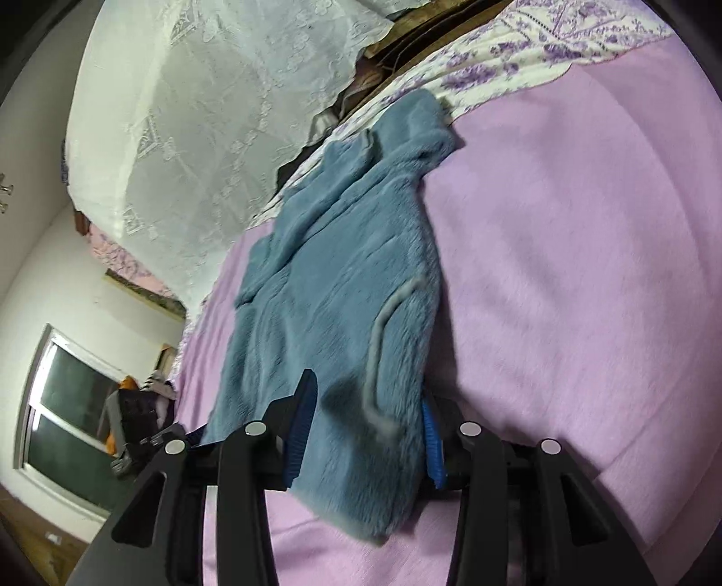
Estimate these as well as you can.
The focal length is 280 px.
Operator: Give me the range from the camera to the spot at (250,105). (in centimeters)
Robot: 56.2 cm.
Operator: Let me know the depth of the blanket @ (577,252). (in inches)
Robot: 3.2 in.
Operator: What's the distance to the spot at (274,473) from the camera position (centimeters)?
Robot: 6.3 cm.
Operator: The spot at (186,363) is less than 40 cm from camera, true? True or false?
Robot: False.
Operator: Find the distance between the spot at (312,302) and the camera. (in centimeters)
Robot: 21.8 cm.
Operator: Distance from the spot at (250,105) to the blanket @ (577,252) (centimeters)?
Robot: 81.2 cm.
